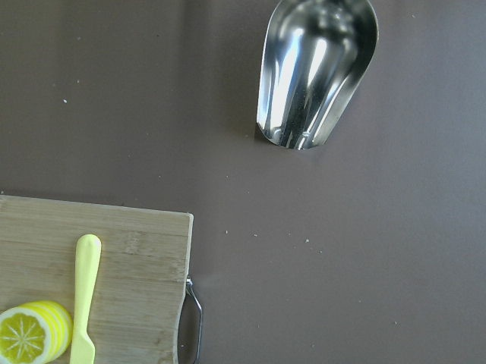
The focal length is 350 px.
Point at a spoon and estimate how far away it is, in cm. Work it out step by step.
Location: (321, 41)
Opposite edges: (262, 66), (361, 78)
Size in pixels = √((361 − 262)² + (78 − 66)²) = 100 px
Real size ≈ 9.0 cm
Distance from the camera = focal length × real size / size in pixels = 350 × 9.0 / 100 = 31.5 cm
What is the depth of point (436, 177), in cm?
34.9
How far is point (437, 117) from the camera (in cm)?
34.8
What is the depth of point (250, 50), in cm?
34.7
